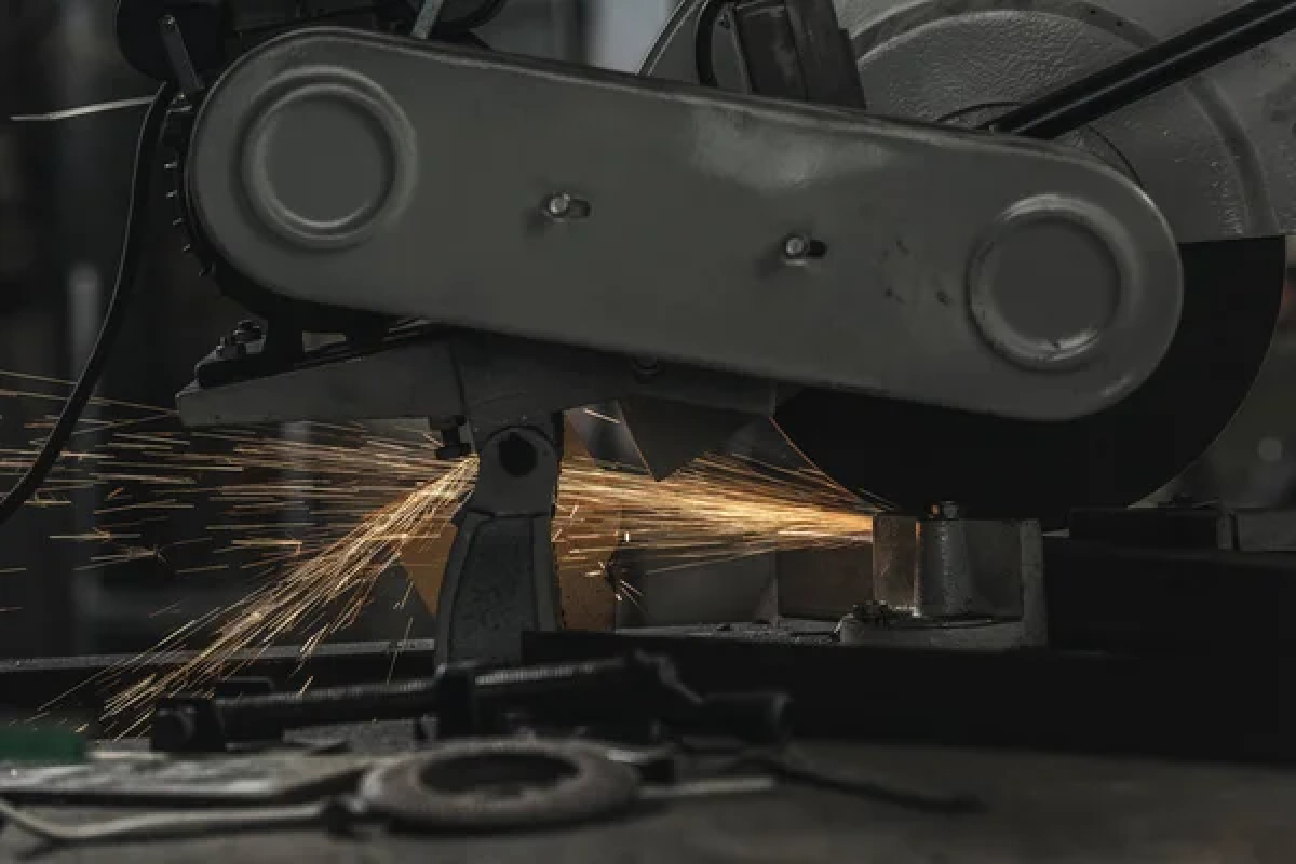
* **the metal ring real-world length:** 0.120 m.
* **the metal ring distance from viewpoint:** 0.967 m.
